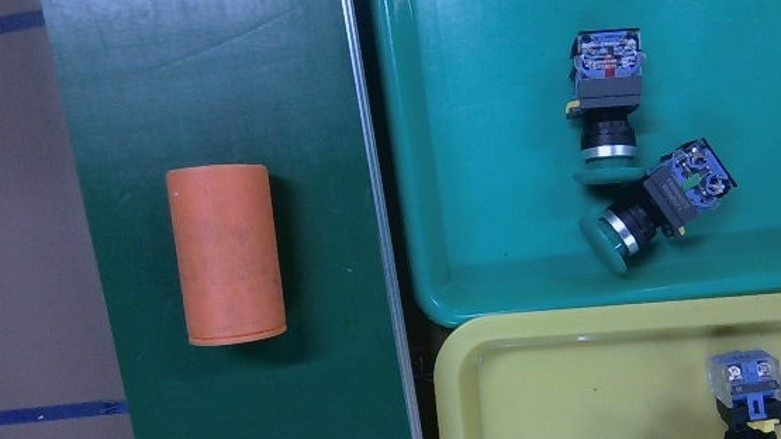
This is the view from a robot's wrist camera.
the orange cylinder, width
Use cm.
My estimate is 4.5 cm.
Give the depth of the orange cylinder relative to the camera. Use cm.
The depth is 29.4 cm.
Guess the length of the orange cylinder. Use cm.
around 8.1 cm
